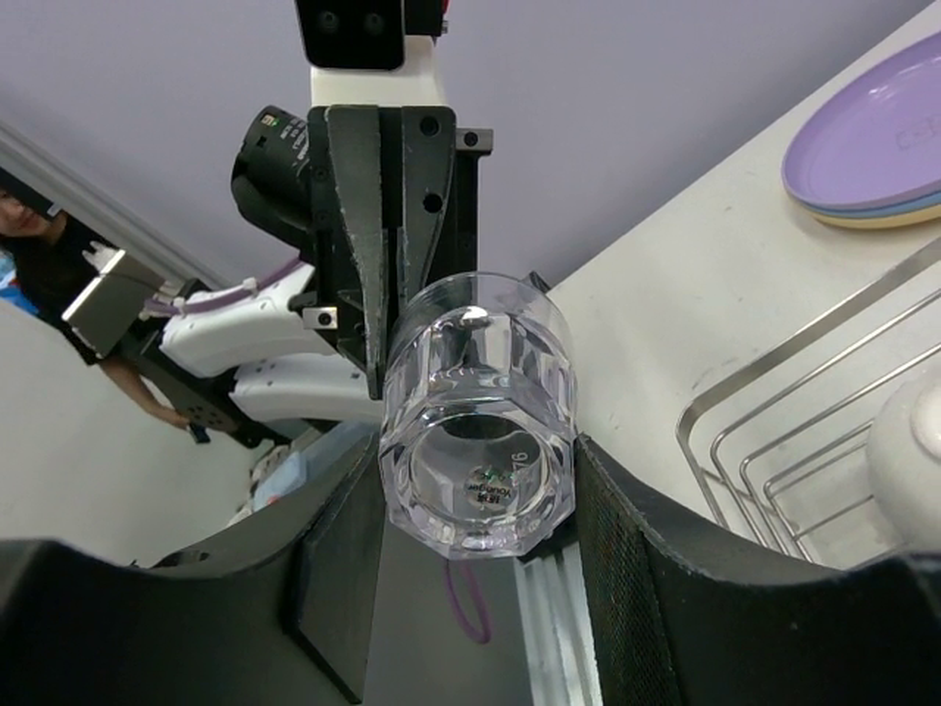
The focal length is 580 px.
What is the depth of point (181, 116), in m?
0.608
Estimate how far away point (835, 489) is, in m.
0.363
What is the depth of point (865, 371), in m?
0.394
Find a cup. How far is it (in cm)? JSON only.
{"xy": [478, 422], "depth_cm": 13.1}
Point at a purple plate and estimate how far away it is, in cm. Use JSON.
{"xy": [868, 153], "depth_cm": 47.8}
